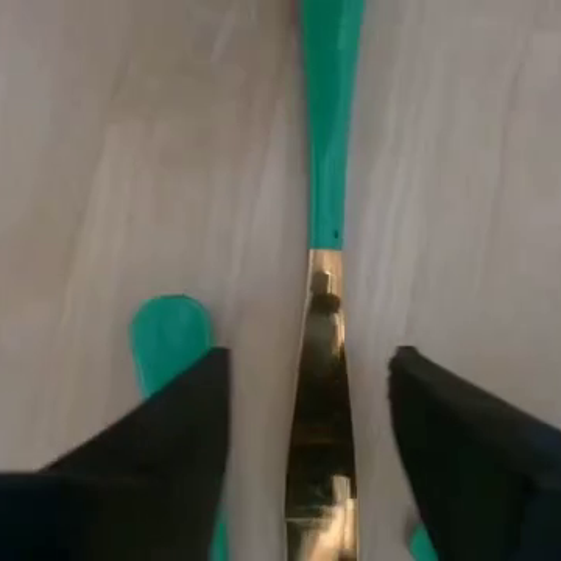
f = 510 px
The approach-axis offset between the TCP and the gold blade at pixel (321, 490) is 0.8 cm.
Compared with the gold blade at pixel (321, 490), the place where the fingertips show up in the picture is higher.
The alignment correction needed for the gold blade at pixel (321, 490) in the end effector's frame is 0.6 cm right and 4.1 cm down.
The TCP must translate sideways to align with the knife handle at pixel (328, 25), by 0.9 cm right.
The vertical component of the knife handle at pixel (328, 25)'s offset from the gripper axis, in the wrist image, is 7.4 cm up.
